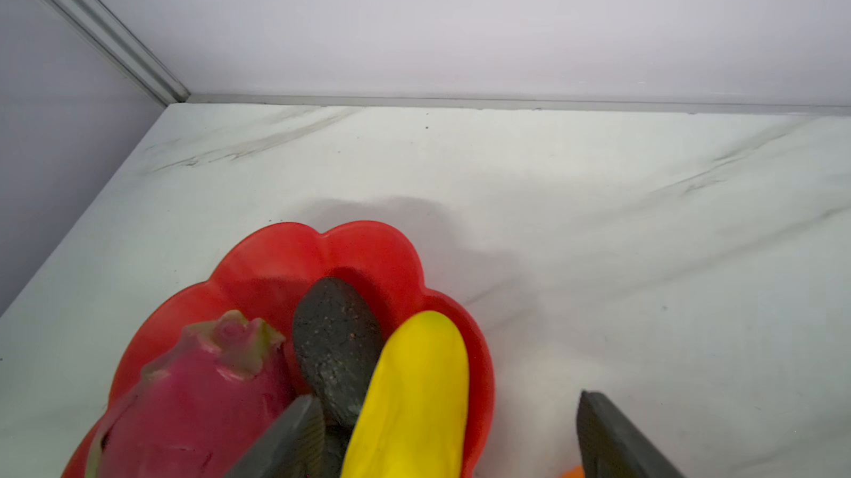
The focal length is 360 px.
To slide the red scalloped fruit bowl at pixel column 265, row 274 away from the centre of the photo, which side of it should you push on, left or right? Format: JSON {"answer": "right"}
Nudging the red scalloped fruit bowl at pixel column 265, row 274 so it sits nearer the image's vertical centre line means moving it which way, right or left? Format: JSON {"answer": "right"}
